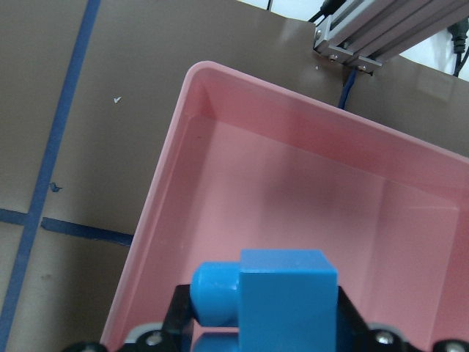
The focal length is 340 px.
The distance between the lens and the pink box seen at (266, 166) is 288 mm.
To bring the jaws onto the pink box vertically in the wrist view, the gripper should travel 53 mm up.
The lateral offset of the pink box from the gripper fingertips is 13 mm right.
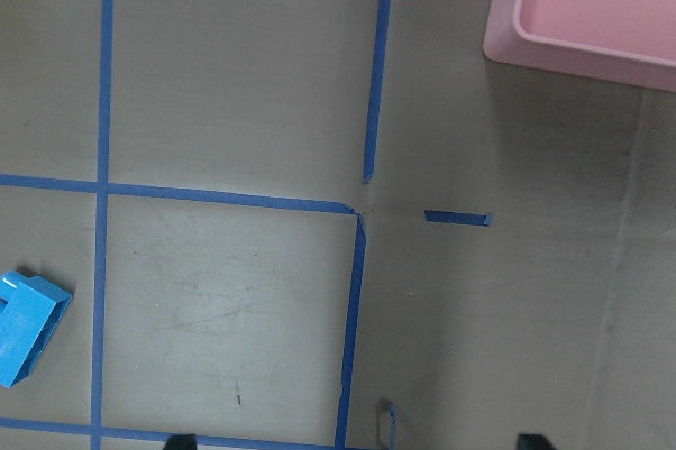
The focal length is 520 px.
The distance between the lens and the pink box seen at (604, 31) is 450 mm.
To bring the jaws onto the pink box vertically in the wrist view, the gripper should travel 220 mm up.
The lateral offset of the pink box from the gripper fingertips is 235 mm right.
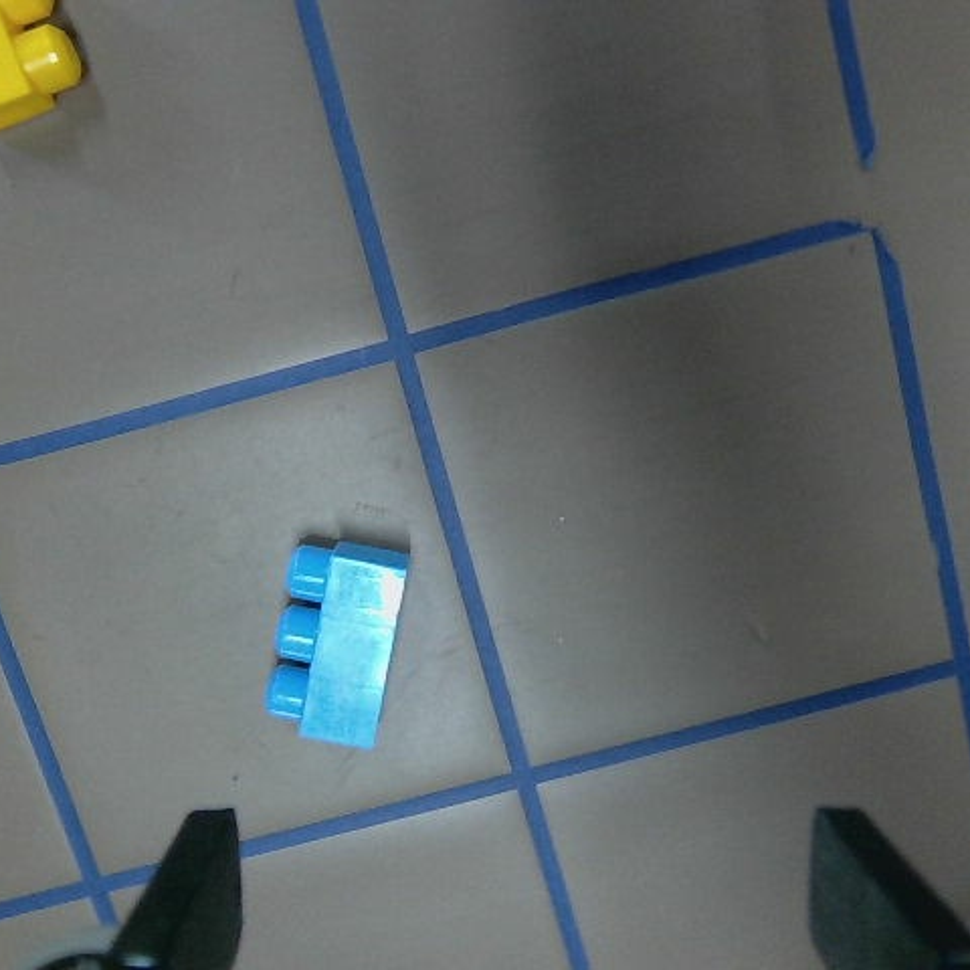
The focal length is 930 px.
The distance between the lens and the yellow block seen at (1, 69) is 394 mm.
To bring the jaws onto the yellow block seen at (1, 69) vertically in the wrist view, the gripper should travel 209 mm up.
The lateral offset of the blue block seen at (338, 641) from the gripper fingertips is 70 mm left.
